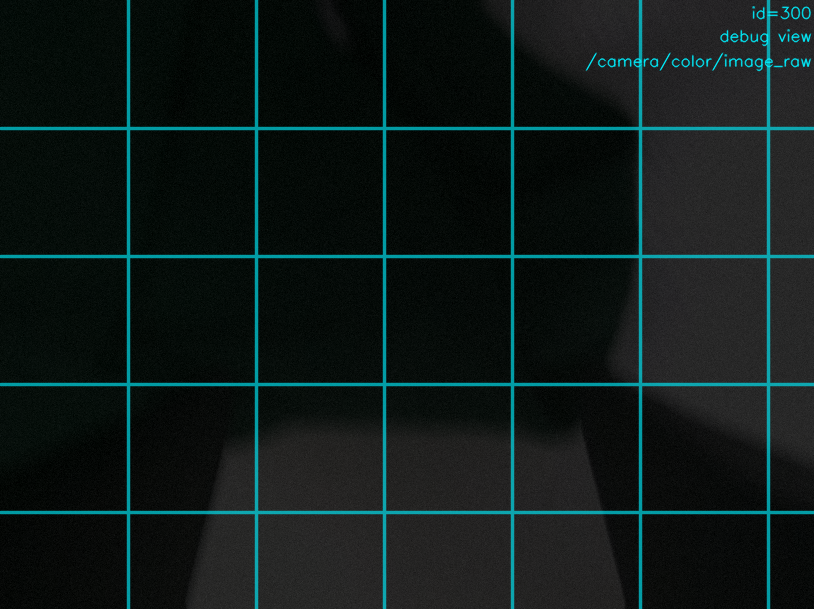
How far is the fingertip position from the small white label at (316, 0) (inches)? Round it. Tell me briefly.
The fingertips are 4 inches from the small white label at (316, 0).
